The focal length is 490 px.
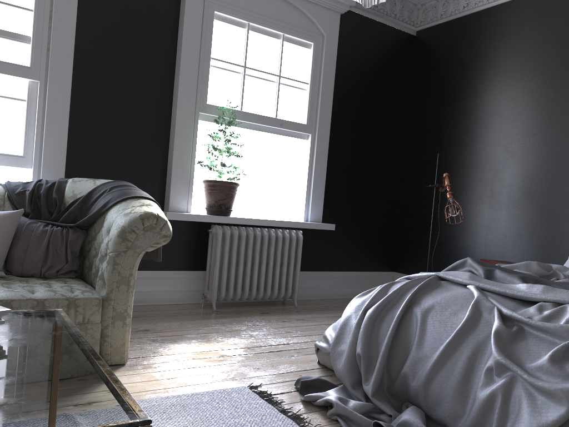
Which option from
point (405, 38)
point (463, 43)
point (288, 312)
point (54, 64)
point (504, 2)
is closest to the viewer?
point (54, 64)

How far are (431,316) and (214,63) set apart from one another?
3.39 metres

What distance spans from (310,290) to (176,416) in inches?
140

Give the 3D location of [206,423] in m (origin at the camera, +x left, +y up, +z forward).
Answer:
(0.36, -0.93, 2.29)

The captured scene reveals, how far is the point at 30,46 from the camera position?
3.99m

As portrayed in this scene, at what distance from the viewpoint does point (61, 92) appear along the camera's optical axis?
4.10 m

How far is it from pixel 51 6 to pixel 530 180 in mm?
4768

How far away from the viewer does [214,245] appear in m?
4.81

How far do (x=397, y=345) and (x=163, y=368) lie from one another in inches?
55.3

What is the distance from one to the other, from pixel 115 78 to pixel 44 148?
3.03 ft

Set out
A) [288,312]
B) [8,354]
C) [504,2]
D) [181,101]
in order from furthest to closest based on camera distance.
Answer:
[504,2], [288,312], [181,101], [8,354]

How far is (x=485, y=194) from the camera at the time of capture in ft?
18.1

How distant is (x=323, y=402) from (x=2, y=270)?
2.22 m

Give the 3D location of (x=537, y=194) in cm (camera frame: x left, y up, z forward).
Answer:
(-258, 30, 502)

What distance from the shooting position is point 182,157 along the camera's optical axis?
4714 mm

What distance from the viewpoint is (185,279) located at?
4.95 metres

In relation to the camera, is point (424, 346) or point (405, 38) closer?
point (424, 346)

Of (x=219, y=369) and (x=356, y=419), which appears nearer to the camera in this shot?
(x=356, y=419)

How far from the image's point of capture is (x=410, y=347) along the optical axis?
2.66 meters

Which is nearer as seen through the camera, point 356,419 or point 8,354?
point 8,354

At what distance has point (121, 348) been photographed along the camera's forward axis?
298cm

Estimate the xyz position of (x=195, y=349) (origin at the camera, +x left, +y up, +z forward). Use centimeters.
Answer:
(62, -88, 344)

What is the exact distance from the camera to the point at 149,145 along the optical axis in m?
4.67
